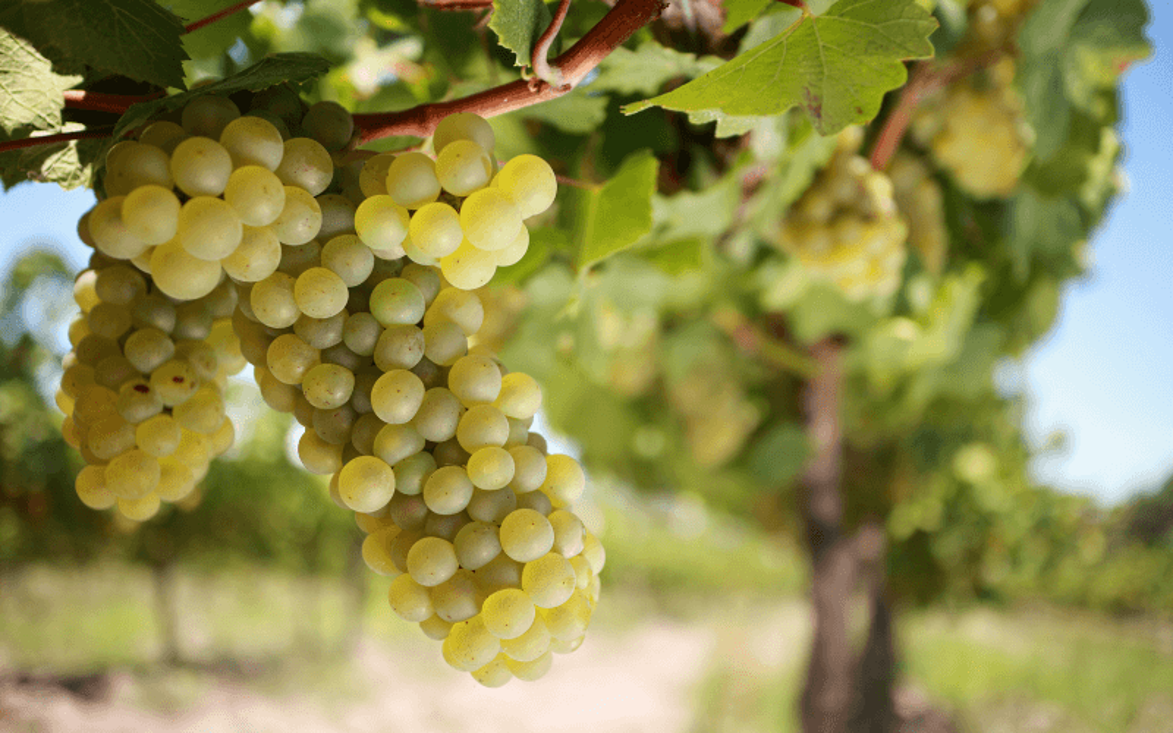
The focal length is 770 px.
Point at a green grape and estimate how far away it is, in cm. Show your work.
Pixel: (182, 271)
Edge pixels: (151, 258), (214, 286)
Apparent span = sqrt((214 - 151)^2 + (286 - 258)^2) = 69 px
Real span ≈ 1.4 cm
Distance from the camera = focal length * real span / apparent span = 770 * 1.4 / 69 = 15.6 cm
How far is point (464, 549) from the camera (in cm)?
16.5
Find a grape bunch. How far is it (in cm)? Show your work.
Pixel: (145, 387)
Edge pixels: (142, 519), (148, 276)
Apparent span = sqrt((148 - 142)^2 + (519 - 276)^2) = 243 px
Real span ≈ 5.9 cm
Distance from the camera = focal length * real span / apparent span = 770 * 5.9 / 243 = 18.7 cm
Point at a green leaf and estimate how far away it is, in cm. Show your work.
Pixel: (230, 85)
Edge pixels: (115, 128), (324, 59)
Apparent span = sqrt((324 - 115)^2 + (128 - 59)^2) = 220 px
Real span ≈ 4.9 cm
Distance from the camera = focal length * real span / apparent span = 770 * 4.9 / 220 = 17.2 cm
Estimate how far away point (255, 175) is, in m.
0.153
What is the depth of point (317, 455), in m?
0.182
